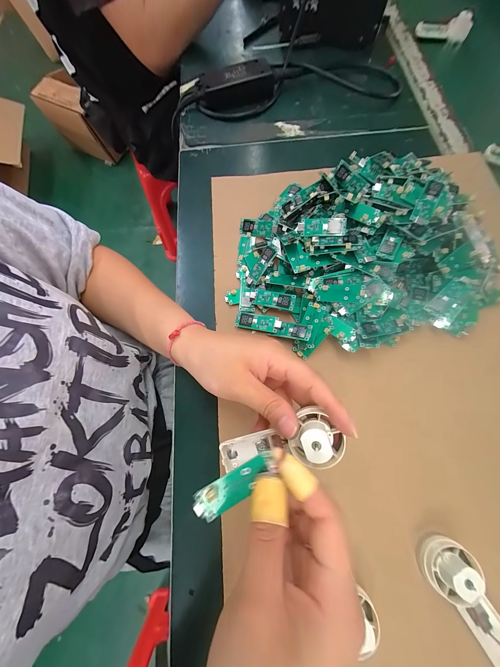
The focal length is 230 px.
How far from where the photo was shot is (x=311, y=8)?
0.385 meters

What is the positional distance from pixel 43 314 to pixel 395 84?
58.2 centimetres

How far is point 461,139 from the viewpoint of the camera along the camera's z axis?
35.4cm

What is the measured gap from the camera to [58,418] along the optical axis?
0.521 ft

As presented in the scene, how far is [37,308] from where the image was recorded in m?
0.161

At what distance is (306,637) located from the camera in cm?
9.7

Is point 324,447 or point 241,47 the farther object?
point 241,47

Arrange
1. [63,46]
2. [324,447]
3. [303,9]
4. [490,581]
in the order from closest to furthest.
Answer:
[324,447] → [490,581] → [303,9] → [63,46]

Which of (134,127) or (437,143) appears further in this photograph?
(134,127)

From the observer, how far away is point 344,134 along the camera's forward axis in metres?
0.365

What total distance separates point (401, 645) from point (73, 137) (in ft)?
6.323

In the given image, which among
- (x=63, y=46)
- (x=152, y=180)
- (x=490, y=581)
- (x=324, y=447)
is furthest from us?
(x=152, y=180)

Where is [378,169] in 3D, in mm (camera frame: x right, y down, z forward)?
(152, -195, 278)

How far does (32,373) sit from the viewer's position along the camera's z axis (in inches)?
5.91

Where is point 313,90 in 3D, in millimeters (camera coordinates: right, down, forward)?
(108, -415, 400)

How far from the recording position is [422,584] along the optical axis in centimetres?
19.5

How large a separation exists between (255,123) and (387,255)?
0.314 m

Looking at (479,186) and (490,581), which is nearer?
(490,581)

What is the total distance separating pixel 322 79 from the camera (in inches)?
15.00

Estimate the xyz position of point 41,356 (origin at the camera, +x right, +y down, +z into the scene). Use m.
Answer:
(-0.139, 0.015, 0.156)

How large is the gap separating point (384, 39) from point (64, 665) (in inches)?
70.63

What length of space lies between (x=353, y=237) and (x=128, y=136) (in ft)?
2.444

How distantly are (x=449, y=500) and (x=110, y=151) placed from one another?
1.736 meters
